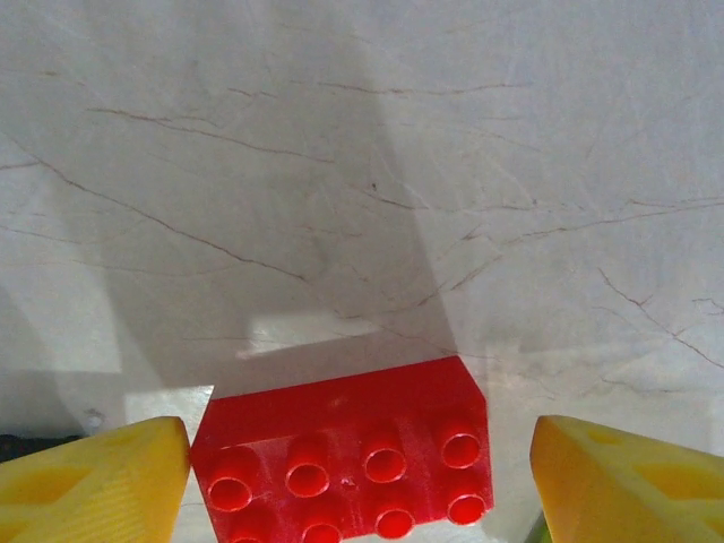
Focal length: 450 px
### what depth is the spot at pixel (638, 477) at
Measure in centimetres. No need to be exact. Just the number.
6

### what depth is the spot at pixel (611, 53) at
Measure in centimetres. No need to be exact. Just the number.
9

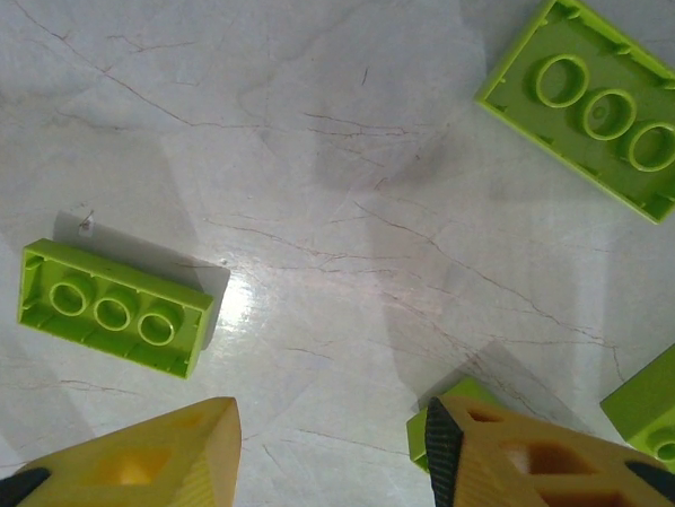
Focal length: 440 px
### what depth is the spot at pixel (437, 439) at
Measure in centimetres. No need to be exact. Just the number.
9

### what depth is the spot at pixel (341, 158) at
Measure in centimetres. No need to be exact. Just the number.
14

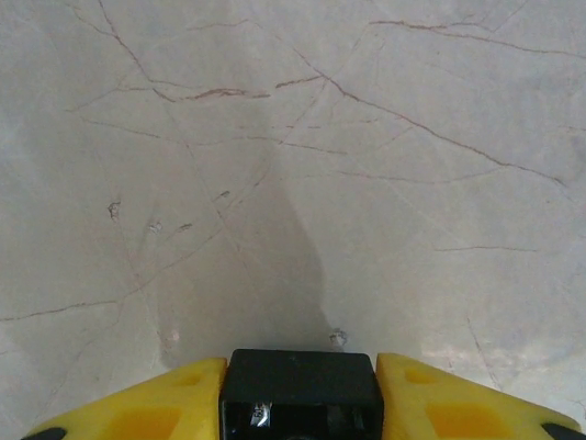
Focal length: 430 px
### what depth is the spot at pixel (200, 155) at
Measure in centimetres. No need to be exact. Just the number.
10

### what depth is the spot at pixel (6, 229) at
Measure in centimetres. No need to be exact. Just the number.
10

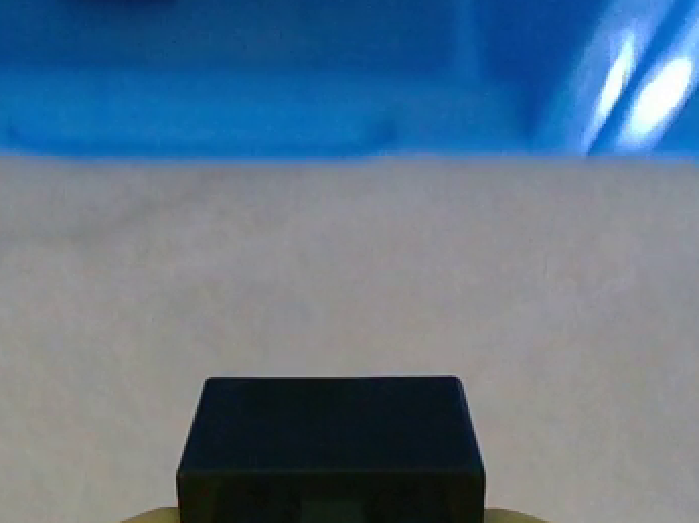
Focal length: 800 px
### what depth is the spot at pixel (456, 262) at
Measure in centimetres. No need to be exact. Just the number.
22

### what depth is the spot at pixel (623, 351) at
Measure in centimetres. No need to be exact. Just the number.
22

